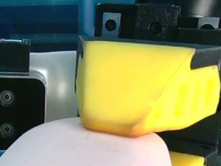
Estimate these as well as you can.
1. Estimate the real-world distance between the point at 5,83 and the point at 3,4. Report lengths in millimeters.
489 millimeters
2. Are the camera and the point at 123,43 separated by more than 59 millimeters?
Yes
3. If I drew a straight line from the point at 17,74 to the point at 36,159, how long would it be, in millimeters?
103 millimeters
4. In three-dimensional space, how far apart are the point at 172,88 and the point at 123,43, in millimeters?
20 millimeters
